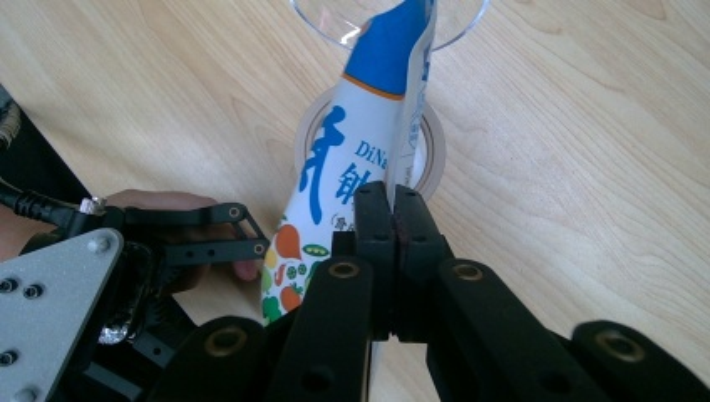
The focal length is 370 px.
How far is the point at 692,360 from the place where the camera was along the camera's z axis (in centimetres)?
25.7

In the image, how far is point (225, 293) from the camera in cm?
28.3

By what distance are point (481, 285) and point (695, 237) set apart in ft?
0.97

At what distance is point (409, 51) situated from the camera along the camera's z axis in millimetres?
114

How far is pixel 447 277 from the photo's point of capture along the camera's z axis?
2.84 inches

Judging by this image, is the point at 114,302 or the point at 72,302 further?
the point at 114,302

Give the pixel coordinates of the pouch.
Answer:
(374,119)

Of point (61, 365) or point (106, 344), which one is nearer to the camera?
point (61, 365)

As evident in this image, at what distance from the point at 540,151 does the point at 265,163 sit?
8.29 inches

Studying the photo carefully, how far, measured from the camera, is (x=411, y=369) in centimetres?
26.9

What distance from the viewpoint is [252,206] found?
0.938 feet

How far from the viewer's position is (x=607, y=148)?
270 millimetres

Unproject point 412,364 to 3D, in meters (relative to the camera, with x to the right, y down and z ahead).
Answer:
(0.043, 0.121, 0.269)

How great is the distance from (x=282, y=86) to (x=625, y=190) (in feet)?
0.89

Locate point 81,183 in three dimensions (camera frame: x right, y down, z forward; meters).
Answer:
(-0.231, -0.015, 0.305)

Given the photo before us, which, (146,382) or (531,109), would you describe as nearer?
(146,382)

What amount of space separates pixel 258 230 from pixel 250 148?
0.380 feet

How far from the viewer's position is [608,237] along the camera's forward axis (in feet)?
0.87
